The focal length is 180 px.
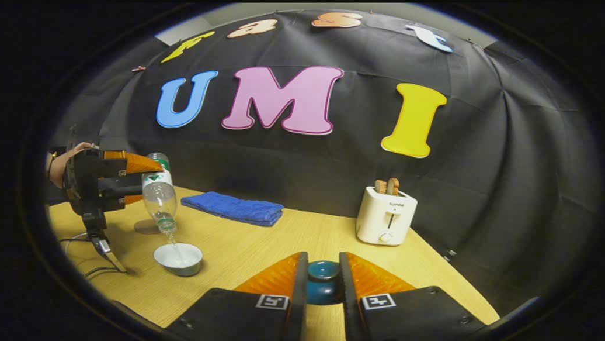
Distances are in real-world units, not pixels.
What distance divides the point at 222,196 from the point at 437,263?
27.78 inches

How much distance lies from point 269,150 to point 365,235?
398mm

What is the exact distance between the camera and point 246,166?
1.908 feet

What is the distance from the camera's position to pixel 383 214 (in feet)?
1.174

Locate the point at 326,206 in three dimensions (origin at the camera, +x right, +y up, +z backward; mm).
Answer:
(80, -135, -574)

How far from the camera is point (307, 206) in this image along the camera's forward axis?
1.913 ft

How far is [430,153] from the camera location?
45.7cm

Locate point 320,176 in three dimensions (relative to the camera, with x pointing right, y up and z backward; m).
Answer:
(0.057, -0.022, -0.553)

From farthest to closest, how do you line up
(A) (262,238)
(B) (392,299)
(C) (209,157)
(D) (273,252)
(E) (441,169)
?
(C) (209,157)
(E) (441,169)
(A) (262,238)
(D) (273,252)
(B) (392,299)

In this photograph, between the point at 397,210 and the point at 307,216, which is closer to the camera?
the point at 397,210

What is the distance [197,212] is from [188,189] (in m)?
0.284

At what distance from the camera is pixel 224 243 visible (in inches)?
12.42

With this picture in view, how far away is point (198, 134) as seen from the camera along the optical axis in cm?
57.9

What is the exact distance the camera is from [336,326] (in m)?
0.122

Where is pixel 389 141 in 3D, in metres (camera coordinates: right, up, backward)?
(0.258, 0.110, -0.485)

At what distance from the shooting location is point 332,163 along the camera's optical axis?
0.537 m

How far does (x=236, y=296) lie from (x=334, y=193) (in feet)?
1.702

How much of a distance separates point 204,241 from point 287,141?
1.295ft

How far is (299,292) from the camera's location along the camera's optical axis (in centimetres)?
7.2

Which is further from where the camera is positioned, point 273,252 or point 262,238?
point 262,238

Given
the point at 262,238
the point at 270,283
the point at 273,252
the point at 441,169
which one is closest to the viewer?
the point at 270,283

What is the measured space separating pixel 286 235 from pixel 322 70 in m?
0.558
